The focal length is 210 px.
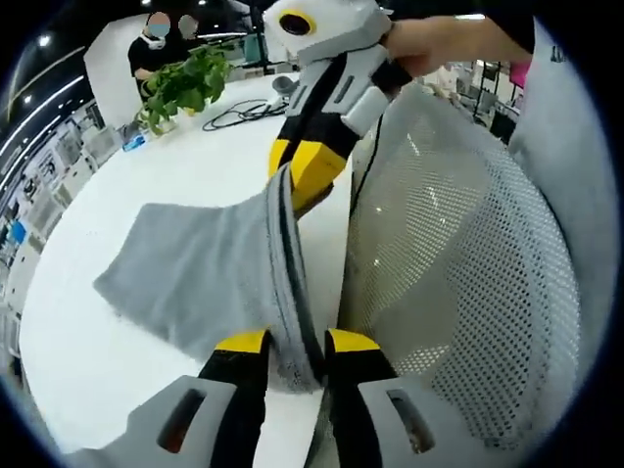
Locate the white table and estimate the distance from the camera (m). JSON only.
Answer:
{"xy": [175, 156], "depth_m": 0.446}

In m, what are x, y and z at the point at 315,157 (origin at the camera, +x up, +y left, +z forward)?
(0.044, -0.002, 0.112)

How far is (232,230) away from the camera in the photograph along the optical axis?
0.255 meters

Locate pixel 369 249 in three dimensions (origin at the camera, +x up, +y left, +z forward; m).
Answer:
(-0.017, -0.065, 0.226)

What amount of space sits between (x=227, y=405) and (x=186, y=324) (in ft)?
0.598

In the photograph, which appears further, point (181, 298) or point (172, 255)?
point (172, 255)

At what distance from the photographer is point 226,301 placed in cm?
19.6

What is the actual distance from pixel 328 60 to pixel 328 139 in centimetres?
8.6

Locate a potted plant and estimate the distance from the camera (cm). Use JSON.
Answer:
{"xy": [185, 82], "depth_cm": 43.0}

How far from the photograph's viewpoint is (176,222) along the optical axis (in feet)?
0.927

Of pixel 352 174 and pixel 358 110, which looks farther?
pixel 352 174

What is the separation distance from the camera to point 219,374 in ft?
0.195

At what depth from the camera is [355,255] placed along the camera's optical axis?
0.236 meters

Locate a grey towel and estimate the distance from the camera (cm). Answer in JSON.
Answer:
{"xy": [195, 263], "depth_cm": 23.2}

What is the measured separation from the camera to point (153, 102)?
0.429 m

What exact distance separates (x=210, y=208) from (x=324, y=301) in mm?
221

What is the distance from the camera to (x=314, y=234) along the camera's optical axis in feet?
0.838

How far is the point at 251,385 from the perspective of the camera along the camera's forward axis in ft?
0.186

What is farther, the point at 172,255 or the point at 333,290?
the point at 172,255

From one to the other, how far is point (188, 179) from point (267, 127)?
0.819 feet
